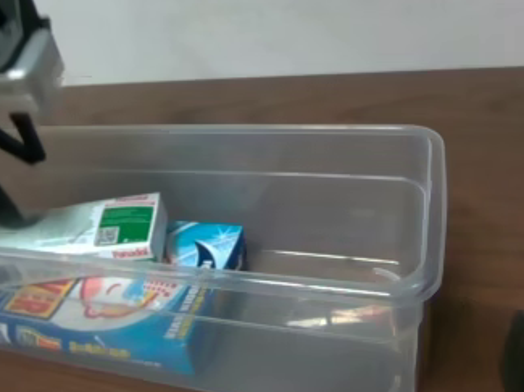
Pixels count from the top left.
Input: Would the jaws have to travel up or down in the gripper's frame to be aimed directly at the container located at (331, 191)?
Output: Down.
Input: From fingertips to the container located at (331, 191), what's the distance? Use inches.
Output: 9.7in.
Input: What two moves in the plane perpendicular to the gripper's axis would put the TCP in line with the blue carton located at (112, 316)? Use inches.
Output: 2.8in left, 4.9in down.
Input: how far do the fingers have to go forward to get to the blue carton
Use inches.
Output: 5.9in.
